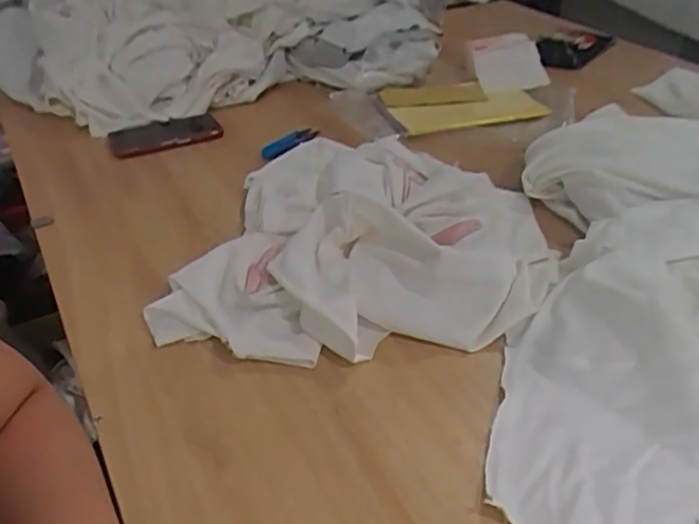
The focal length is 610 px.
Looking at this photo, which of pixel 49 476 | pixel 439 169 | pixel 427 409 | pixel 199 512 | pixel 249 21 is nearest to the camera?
pixel 49 476

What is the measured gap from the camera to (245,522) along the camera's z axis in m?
0.450

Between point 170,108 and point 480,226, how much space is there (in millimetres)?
605

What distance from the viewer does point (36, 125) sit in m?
1.015

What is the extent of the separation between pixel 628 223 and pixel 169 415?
1.647 ft

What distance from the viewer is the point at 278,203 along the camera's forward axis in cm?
73.8

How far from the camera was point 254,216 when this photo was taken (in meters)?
0.756

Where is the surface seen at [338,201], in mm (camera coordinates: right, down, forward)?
(-11, -63, 631)

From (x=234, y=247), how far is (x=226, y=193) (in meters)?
0.188

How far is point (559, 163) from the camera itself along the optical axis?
2.403 feet

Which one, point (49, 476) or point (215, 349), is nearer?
point (49, 476)

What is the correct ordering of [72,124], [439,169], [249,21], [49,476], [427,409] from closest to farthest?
1. [49,476]
2. [427,409]
3. [439,169]
4. [72,124]
5. [249,21]

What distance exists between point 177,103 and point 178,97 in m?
0.010

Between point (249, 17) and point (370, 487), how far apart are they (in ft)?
3.112

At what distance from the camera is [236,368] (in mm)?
568

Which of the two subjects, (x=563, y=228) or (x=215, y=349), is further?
(x=563, y=228)

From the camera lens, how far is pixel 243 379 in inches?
22.03

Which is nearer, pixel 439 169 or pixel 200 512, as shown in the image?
pixel 200 512

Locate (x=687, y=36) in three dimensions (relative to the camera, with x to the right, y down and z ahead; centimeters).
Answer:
(88.2, -58.8, 159.4)

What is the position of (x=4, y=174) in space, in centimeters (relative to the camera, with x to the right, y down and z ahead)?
(-69.1, -17.5, 122.6)

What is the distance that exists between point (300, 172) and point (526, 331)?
36.4cm

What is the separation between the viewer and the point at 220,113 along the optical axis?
1.063m

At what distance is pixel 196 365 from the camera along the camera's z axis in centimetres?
57.7
